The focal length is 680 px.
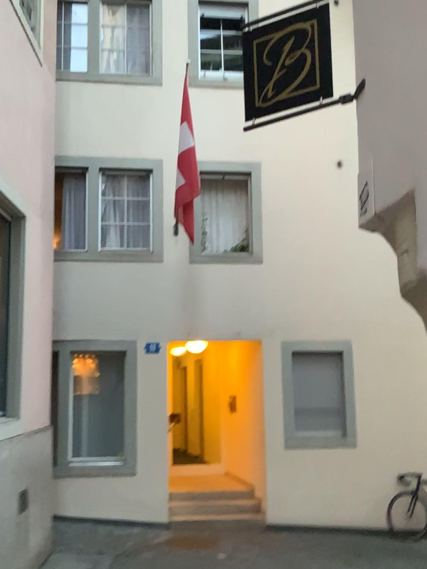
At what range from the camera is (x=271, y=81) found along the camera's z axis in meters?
3.54

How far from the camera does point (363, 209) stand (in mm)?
3013

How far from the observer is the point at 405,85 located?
256 cm

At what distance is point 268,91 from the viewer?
3.54m

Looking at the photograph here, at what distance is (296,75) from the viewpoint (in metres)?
3.46

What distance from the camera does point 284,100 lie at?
11.4ft

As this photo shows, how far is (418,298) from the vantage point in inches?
100

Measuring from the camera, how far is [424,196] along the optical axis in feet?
7.85
